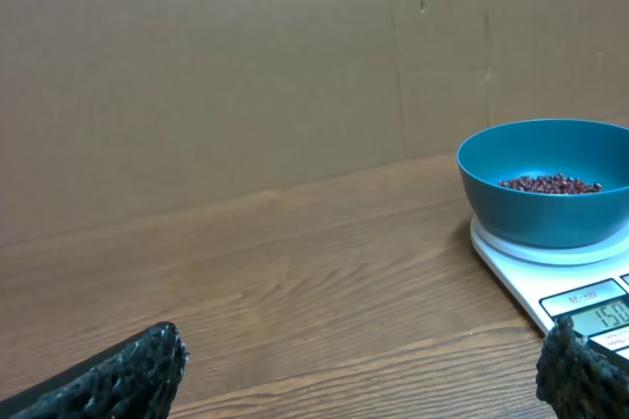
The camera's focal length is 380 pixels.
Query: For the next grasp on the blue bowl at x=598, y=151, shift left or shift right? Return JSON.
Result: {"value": "right"}
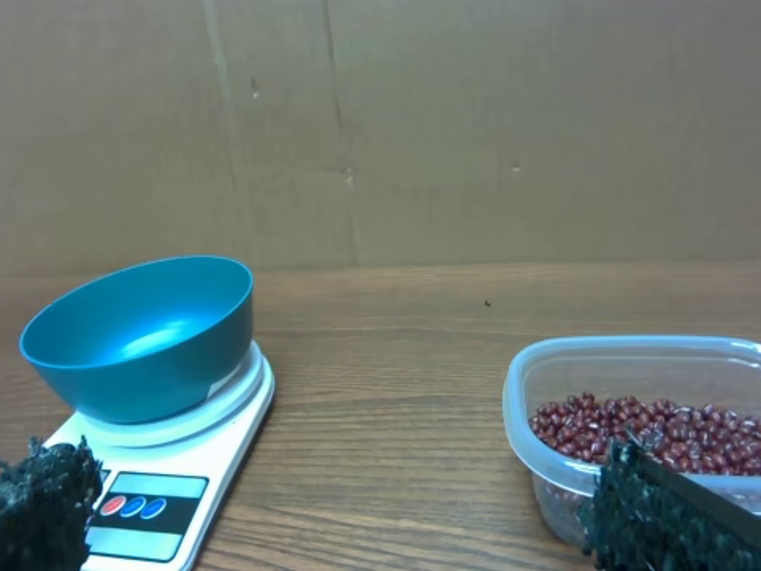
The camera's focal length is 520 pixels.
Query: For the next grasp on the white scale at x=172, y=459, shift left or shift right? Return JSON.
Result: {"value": "left"}
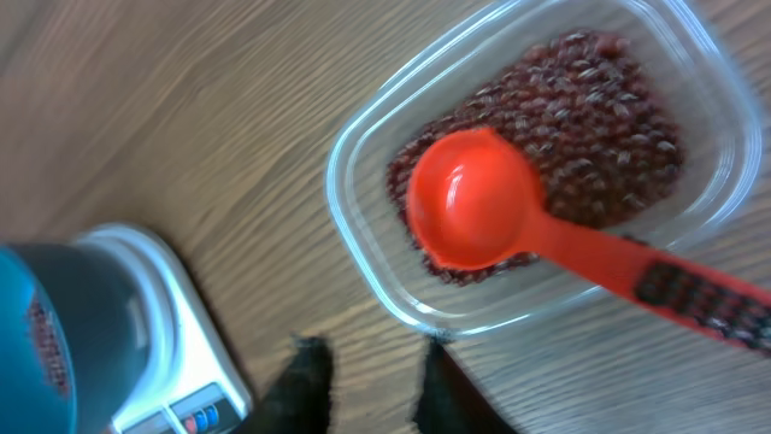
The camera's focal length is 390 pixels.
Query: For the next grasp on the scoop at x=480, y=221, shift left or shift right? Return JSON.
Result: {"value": "right"}
